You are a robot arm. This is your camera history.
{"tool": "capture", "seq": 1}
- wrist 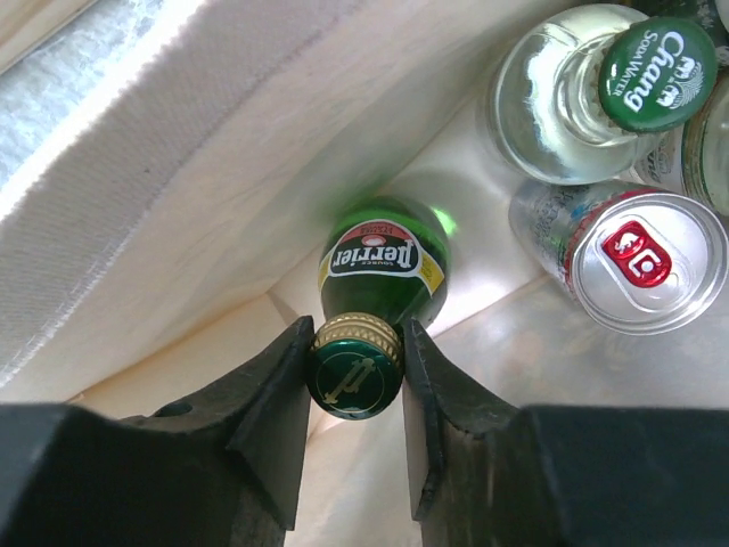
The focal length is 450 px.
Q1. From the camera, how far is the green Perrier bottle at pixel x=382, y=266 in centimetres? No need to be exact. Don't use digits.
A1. seventeen centimetres

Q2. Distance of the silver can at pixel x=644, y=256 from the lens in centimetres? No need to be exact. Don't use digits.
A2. fifteen centimetres

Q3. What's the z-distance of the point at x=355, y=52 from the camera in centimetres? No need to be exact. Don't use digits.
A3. nine centimetres

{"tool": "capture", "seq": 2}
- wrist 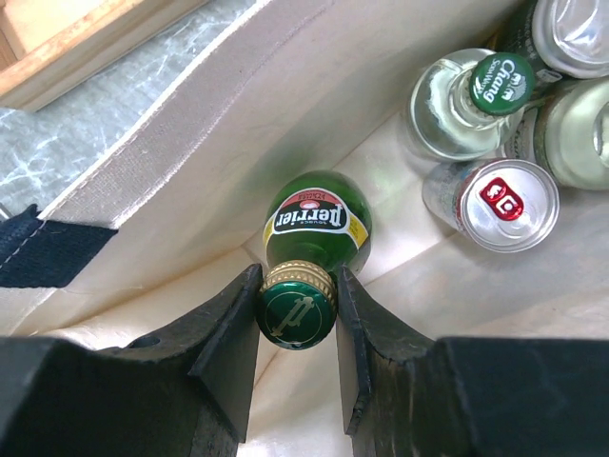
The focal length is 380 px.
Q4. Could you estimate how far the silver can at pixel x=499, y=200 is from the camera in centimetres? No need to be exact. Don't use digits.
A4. twenty centimetres

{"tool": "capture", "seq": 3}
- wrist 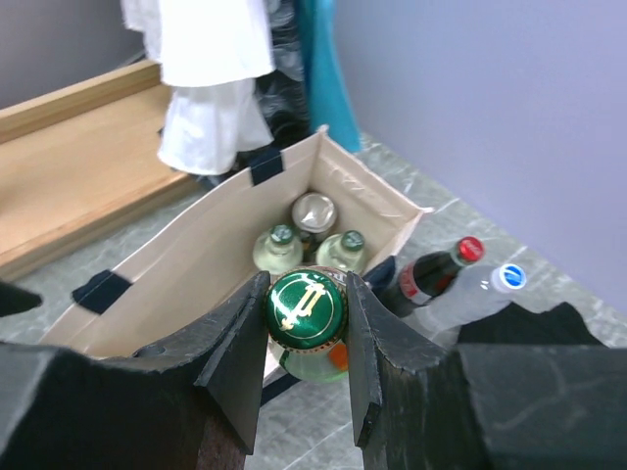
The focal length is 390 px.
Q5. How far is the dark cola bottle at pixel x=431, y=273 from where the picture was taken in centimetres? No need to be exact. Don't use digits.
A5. forty-five centimetres

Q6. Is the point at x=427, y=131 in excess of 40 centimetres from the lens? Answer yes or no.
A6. yes

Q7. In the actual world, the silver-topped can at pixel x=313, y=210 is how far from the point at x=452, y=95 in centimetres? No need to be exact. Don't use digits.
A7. twenty-nine centimetres

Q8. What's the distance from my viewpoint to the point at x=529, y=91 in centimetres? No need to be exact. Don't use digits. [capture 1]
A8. fifteen centimetres

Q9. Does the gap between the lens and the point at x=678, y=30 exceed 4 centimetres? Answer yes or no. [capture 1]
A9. yes

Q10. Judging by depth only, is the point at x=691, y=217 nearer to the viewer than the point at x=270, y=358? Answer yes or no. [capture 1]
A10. no

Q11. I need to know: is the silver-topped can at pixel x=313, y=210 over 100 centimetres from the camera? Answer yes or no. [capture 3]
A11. no

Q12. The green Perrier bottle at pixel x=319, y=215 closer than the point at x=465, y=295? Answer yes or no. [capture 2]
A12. yes

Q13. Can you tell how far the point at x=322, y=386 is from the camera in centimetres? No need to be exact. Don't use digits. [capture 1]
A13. nine centimetres

